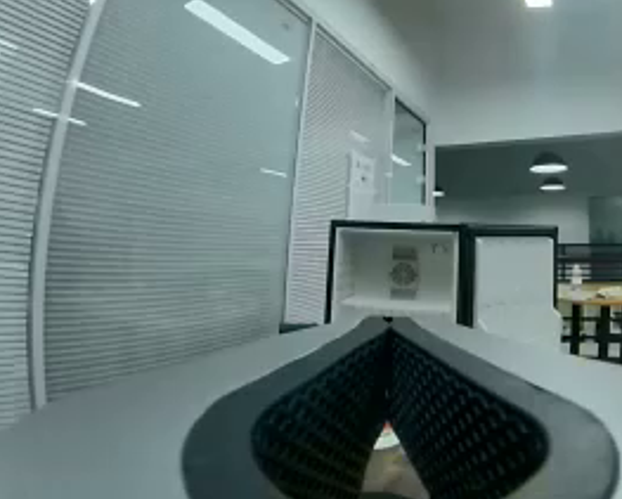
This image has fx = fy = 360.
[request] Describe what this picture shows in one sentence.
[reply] A dark gripper with textured inner surfaces points across a grey surface toward a small black-and-white fridge, with glass panels and blinds on the left and a table and hanging lamps in the background on the right.
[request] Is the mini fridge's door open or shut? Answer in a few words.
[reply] The door is open.
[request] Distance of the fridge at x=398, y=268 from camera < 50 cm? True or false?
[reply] False
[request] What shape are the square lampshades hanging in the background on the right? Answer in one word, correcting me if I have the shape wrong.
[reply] Domed
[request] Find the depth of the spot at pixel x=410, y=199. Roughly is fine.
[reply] Approx. 338 cm
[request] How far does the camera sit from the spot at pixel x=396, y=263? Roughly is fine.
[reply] Approx. 127 cm
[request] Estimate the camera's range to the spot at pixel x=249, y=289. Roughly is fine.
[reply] Approx. 174 cm
